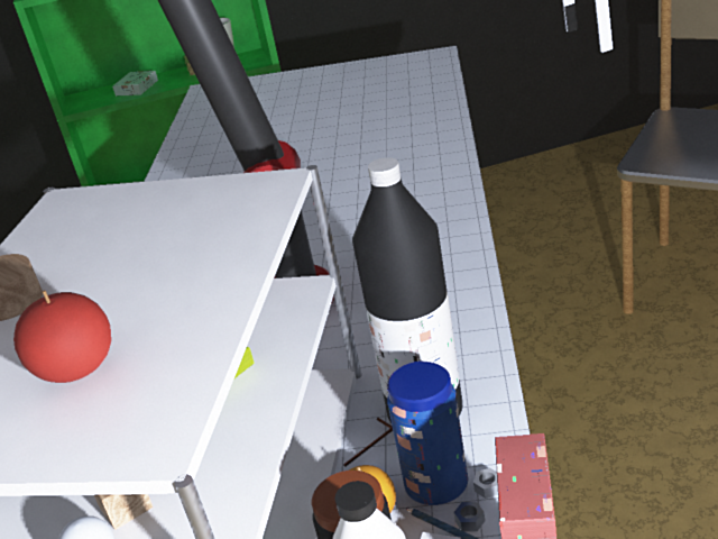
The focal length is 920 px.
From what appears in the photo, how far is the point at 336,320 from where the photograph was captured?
4.037 ft

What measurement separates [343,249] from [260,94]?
2.366 ft

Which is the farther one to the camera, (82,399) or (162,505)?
(162,505)

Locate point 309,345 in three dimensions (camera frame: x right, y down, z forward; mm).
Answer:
(-51, 77, 942)

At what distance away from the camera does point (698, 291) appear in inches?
104.79

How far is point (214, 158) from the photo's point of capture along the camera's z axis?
5.717ft

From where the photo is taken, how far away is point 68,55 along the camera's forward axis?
232.7 cm

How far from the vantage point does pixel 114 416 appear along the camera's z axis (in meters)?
0.677

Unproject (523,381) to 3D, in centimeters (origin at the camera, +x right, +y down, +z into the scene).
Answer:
(44.1, 29.9, 246.3)

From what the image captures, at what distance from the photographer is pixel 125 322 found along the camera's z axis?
2.562 feet

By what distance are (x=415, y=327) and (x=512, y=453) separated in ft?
0.815

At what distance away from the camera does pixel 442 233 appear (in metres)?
1.374

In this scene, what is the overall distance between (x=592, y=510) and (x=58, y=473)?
1648mm

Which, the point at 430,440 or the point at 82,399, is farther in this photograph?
the point at 430,440

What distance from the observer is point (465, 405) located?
104.6cm

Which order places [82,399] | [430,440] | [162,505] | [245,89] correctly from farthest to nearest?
[245,89]
[430,440]
[162,505]
[82,399]

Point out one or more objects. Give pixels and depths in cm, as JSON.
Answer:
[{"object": "cylinder", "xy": [1, 288], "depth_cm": 80.3}, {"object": "nut", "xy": [486, 487], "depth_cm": 91.8}, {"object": "jar", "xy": [427, 432], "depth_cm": 86.9}]

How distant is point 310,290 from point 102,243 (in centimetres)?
23.5
